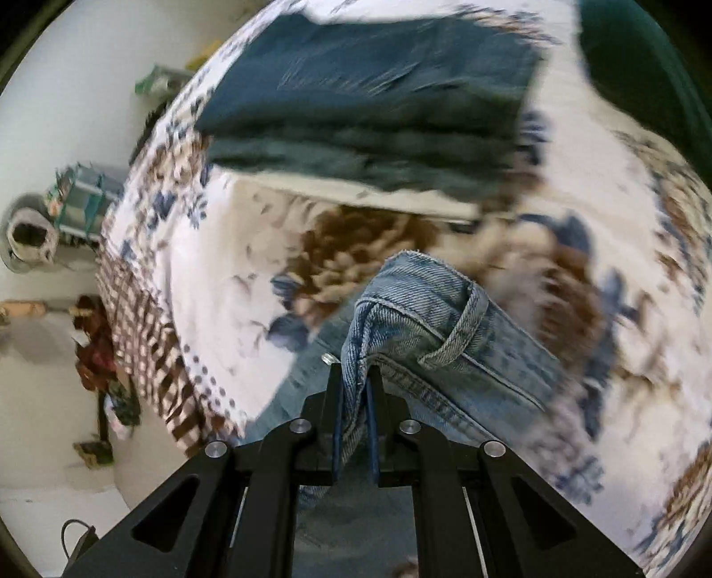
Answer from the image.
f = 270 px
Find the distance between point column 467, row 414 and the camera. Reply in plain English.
Point column 467, row 414 sits 0.141 metres from the camera.

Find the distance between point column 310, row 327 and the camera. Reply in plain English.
Point column 310, row 327 sits 0.248 metres from the camera.

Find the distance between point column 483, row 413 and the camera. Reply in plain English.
Point column 483, row 413 sits 0.142 metres from the camera.

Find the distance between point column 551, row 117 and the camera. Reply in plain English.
Point column 551, row 117 sits 0.167 metres from the camera.

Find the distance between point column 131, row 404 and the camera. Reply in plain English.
Point column 131, row 404 sits 1.105 metres from the camera.

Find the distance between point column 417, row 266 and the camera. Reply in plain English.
Point column 417, row 266 sits 0.130 metres from the camera.

